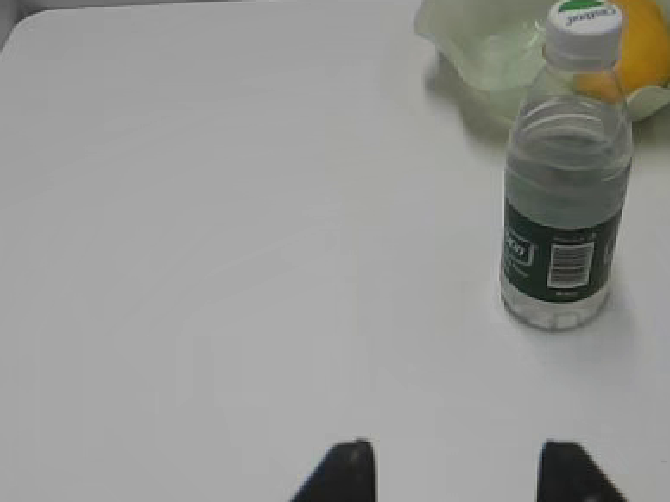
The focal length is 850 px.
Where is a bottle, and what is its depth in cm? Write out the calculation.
Pixel: (570, 145)
Opposite edges: (509, 153), (626, 172)
Size in pixels = √((626 − 509)² + (172 − 153)²) = 119 px
True size ≈ 5.4 cm
Distance = focal length × true size ÷ size in pixels = 850 × 5.4 ÷ 119 = 38.6 cm
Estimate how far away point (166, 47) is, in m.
0.65
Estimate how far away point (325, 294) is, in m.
0.47
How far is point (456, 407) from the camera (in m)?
0.42
